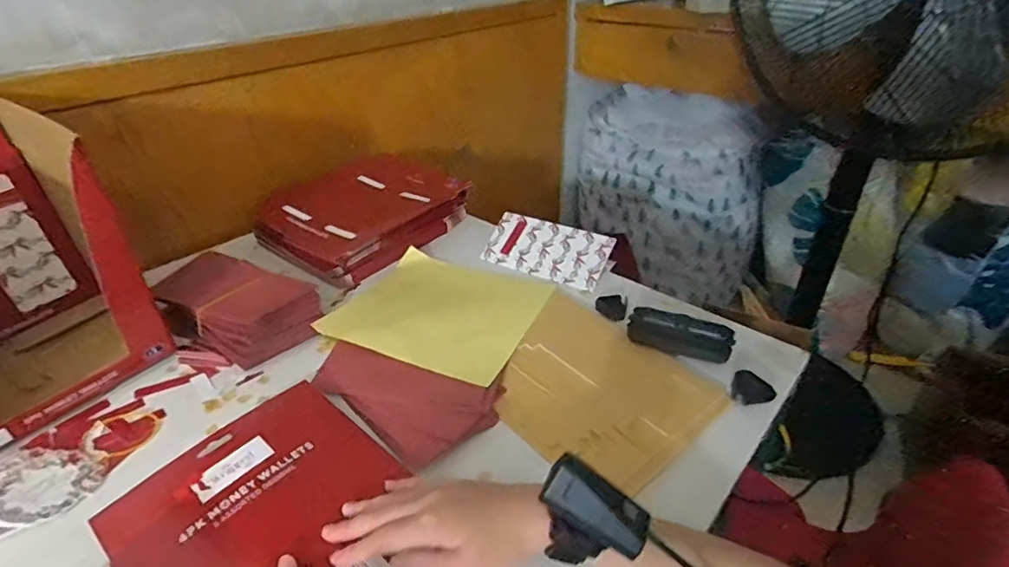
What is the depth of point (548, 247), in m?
0.749
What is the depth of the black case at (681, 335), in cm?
60.6
